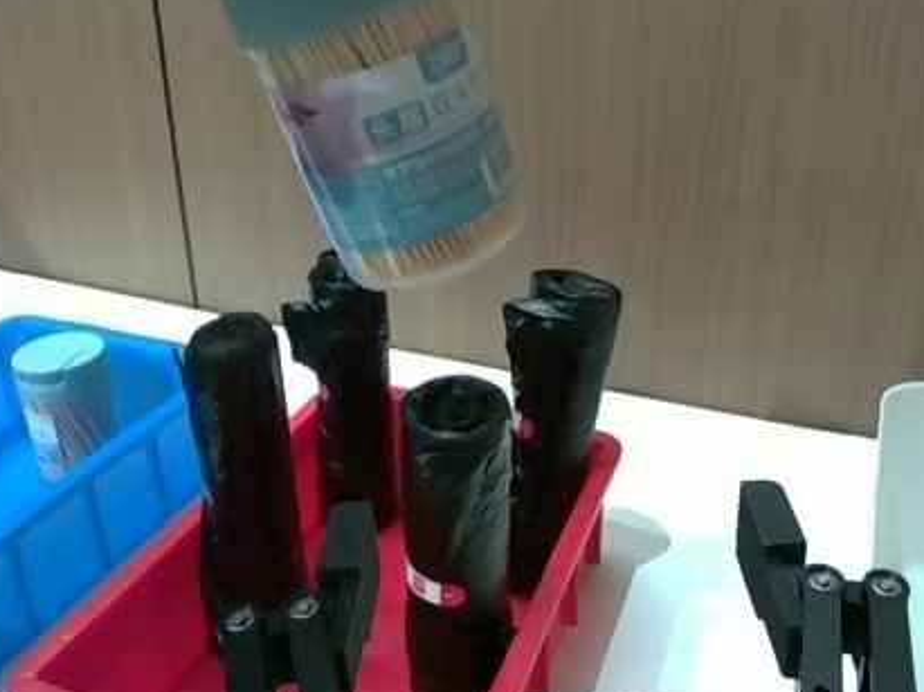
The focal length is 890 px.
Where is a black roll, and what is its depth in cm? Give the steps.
Location: (455, 419)
Endpoints: (408, 551), (507, 550)
Span in pixels = √((507 − 408)² + (551 − 550)²) = 99 px
Physical span ≈ 3.8 cm
Depth = focal length × physical span / span in pixels = 890 × 3.8 / 99 = 34.2 cm
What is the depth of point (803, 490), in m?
0.559
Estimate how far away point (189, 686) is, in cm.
40.3
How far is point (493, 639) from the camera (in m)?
0.356
